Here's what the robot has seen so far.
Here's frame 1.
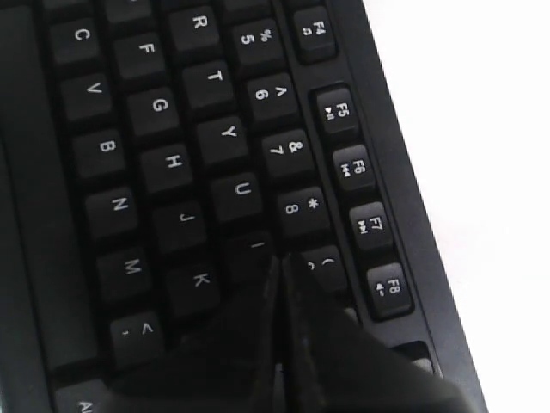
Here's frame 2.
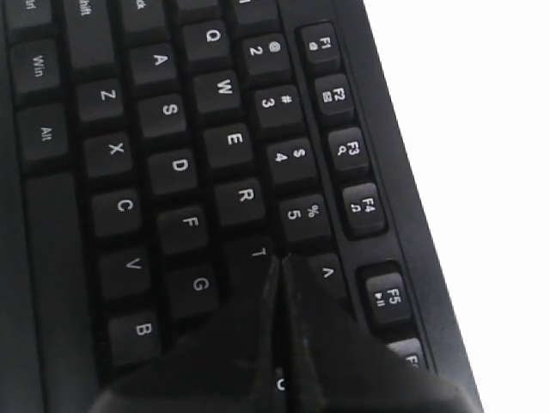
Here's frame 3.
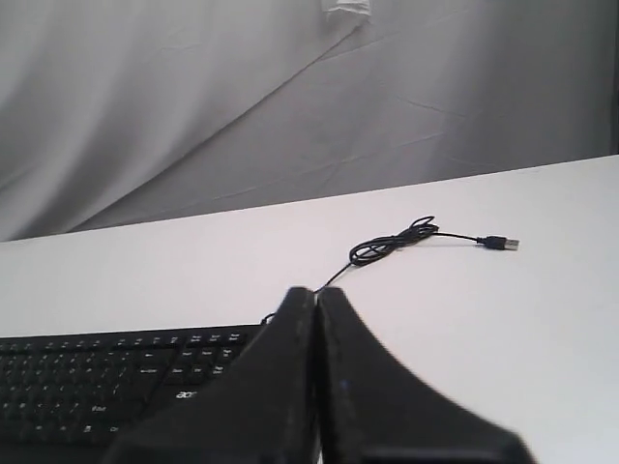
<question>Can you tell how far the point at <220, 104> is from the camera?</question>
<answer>about 1.169 m</answer>
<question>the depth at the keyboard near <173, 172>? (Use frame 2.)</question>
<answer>about 0.134 m</answer>
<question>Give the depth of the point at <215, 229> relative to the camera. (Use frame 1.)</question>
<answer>about 0.130 m</answer>
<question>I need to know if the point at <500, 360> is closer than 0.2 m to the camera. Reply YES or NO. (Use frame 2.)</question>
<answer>YES</answer>
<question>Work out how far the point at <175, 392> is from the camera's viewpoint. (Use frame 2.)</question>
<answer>about 0.054 m</answer>
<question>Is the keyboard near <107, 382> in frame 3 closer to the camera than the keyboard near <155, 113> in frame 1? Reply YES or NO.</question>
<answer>NO</answer>
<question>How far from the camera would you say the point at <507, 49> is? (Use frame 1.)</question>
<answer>about 0.164 m</answer>
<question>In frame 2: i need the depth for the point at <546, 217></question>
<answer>about 0.156 m</answer>
